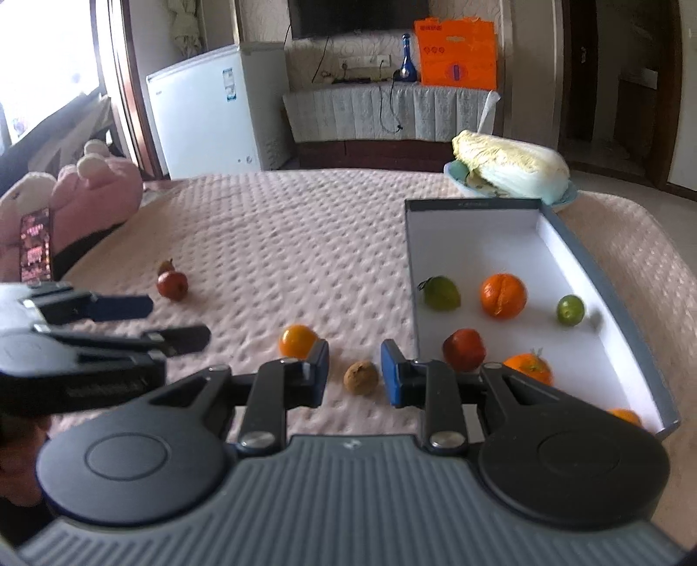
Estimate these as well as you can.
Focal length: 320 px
The camera sees point 144,152 at a depth of 1.932 m.
For the white freezer at 205,109 versus the pink plush toy at 100,196, the deeper object is the white freezer.
The vector from the red fruit at 172,285 to the grey box at 584,257 has a length of 0.417 m.
From the small brown fruit at 360,377 to the pink plush toy at 100,196 it is 0.541 m.
Along the camera's viewing axis, the napa cabbage at 510,170 is 0.394 m out.
The grey box at 584,257 and the red fruit at 172,285 differ in depth, and the closer of them is the grey box.
The small brown fruit at 360,377 lies at roughly 0.205 m from the camera.
The depth of point 96,340 is 0.110 m.
